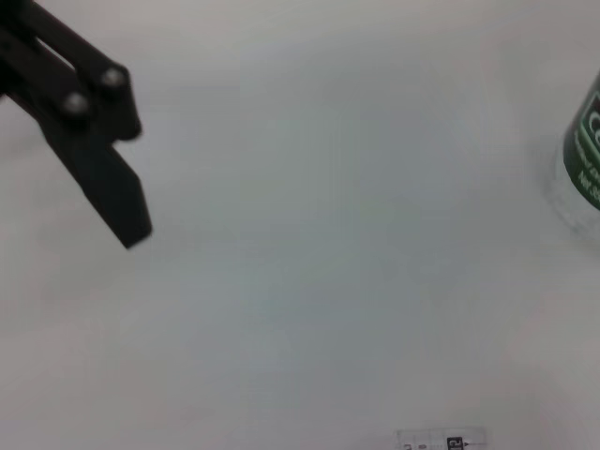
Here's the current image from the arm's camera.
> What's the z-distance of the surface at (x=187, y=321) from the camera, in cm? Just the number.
23
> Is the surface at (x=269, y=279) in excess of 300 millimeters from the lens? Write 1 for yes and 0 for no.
0
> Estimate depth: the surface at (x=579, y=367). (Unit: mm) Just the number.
209
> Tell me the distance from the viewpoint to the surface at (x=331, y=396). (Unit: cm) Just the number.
21
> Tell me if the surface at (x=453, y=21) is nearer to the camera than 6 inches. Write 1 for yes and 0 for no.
0
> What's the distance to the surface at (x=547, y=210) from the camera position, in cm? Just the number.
24
